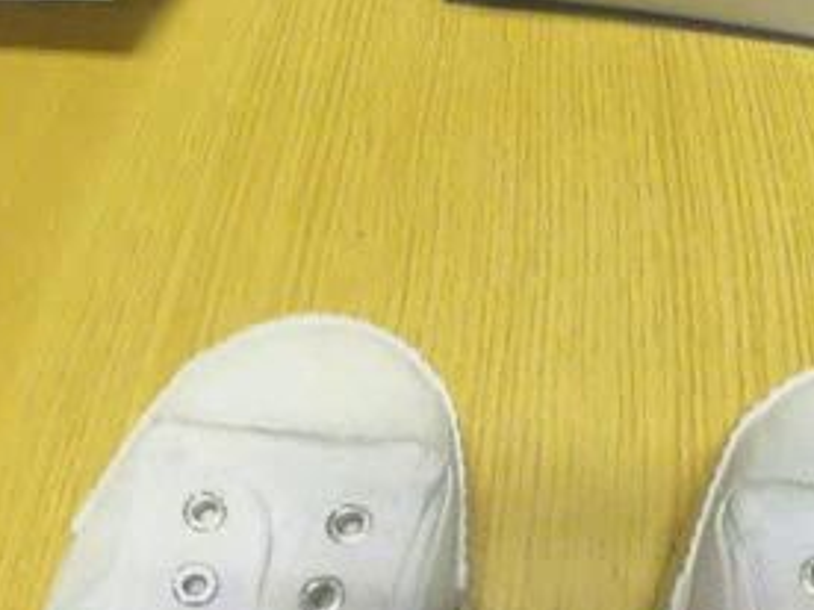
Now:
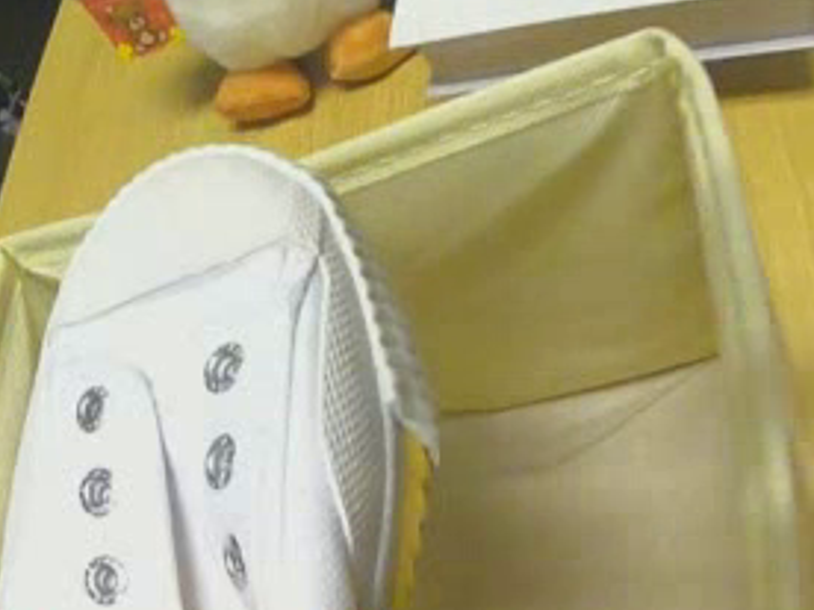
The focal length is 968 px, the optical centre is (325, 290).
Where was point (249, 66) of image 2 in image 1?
out of view
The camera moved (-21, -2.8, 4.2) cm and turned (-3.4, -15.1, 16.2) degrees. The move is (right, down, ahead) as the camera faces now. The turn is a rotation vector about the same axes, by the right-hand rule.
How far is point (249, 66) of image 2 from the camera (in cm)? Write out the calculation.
In image 1: out of view, so can't triangulate
Depth ≈ 48.9 cm
